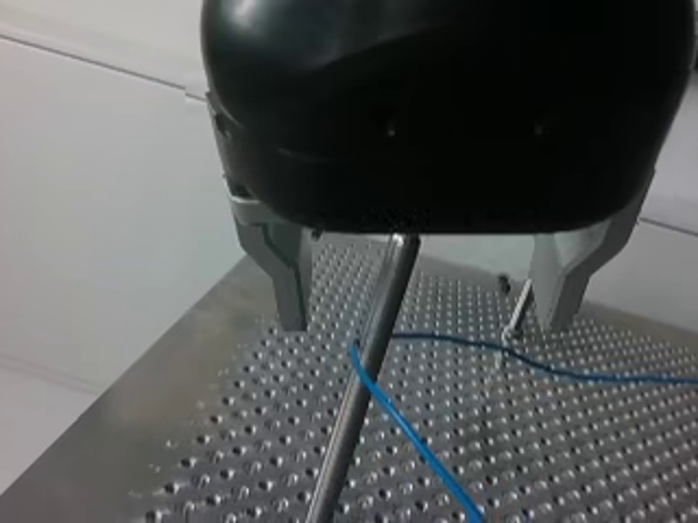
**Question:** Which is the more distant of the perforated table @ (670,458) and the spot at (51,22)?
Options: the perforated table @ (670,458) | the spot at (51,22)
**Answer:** the spot at (51,22)

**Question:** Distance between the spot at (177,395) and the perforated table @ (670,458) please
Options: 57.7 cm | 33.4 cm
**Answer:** 33.4 cm

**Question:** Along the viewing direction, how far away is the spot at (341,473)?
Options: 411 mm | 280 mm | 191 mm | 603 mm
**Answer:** 280 mm

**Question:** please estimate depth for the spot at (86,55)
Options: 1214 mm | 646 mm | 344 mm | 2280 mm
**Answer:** 1214 mm

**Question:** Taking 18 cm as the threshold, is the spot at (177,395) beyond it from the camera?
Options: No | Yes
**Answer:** Yes

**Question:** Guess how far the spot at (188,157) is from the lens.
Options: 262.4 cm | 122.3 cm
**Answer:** 122.3 cm

